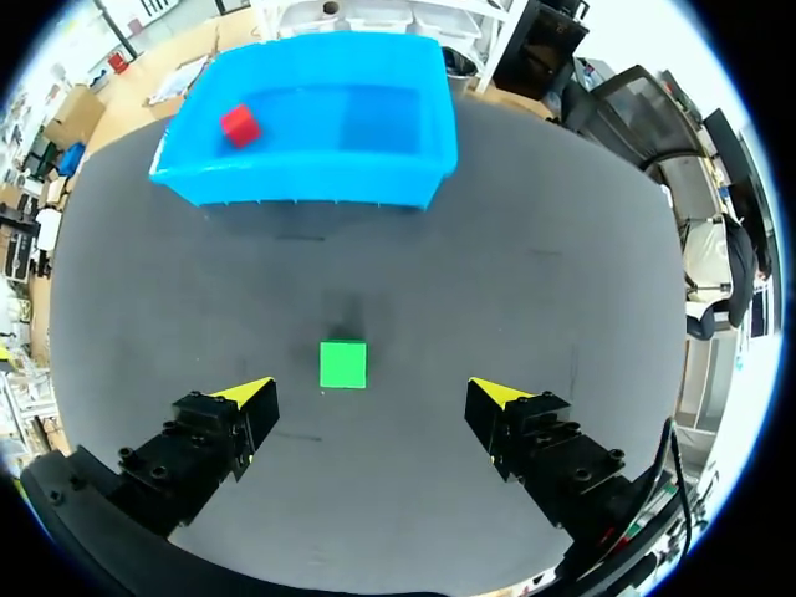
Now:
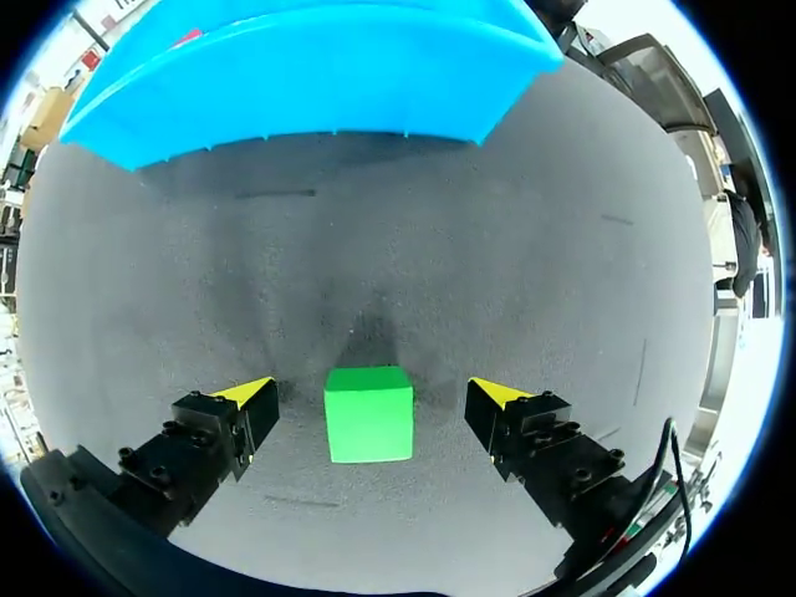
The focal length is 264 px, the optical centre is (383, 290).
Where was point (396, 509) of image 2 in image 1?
[362, 450]
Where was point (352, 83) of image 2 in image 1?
[345, 178]
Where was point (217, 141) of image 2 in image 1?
[263, 198]
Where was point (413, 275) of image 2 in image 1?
[377, 290]
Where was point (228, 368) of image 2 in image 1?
[263, 340]
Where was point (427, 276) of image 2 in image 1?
[385, 291]
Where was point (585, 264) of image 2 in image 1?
[504, 286]
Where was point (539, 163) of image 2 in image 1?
[472, 217]
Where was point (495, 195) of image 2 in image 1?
[434, 242]
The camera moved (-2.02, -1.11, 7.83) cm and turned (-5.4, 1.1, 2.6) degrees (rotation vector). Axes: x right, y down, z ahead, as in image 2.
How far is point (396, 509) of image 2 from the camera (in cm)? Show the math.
In image 1: (362, 450)
Lens distortion: too large to triangulate
Estimated depth ≈ 10.2 cm
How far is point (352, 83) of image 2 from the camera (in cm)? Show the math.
In image 1: (345, 178)
Lens distortion: too large to triangulate
Estimated depth ≈ 7.3 cm
